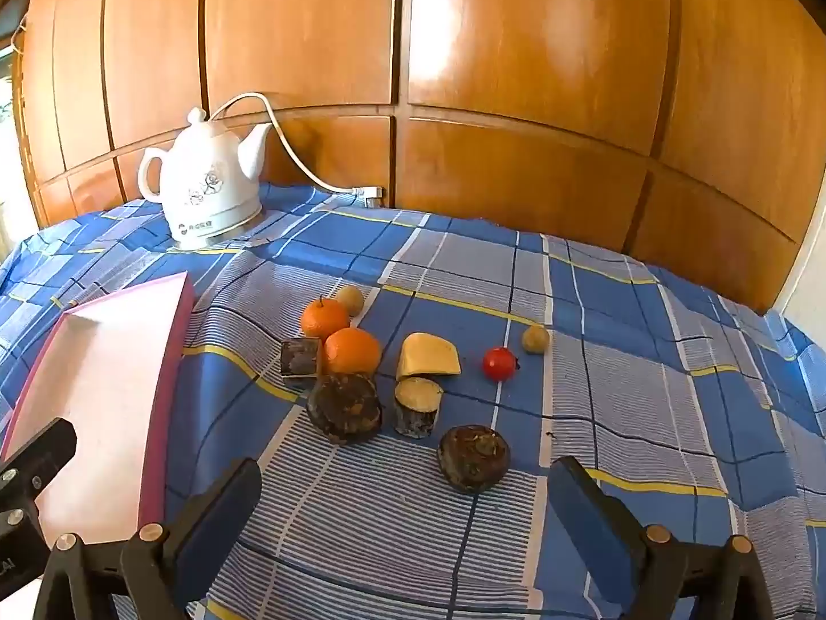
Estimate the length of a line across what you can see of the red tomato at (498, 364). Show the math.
Physical size ≈ 2.7 cm
Edges: (485, 373), (514, 354)
Size in the image = √((514 - 485)² + (373 - 354)²) = 35 px
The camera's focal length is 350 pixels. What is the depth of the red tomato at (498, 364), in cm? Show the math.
Distance = focal length · physical size / size in the image = 350 · 2.7 / 35 = 27.0 cm
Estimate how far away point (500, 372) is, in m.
0.26
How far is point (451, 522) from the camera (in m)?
0.18
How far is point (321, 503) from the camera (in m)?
0.19
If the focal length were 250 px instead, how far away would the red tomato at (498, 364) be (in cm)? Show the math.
Distance = focal length · physical size / size in the image = 250 · 2.7 / 35 = 19.3 cm
